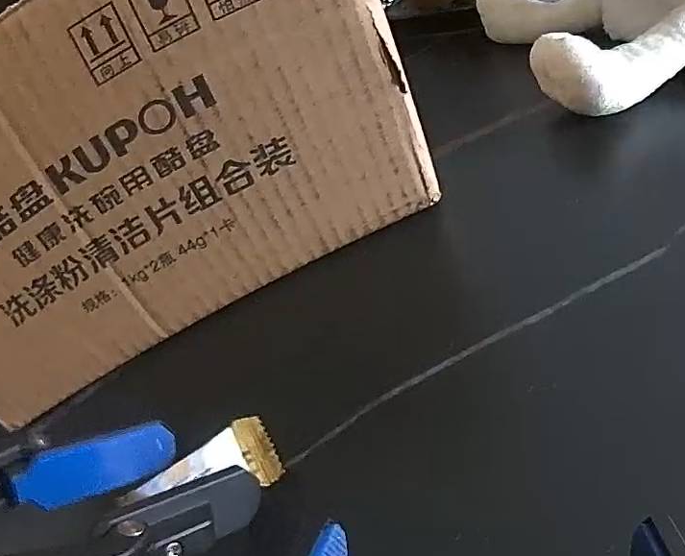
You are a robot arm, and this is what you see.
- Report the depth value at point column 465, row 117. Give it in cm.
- ~29.5 cm
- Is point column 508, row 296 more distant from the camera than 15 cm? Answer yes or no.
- yes
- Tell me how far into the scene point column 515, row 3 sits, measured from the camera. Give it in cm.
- ~33.9 cm
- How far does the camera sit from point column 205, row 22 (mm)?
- ~176 mm
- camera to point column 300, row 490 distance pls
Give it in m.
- ~0.166 m
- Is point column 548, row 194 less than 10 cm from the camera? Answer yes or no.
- no
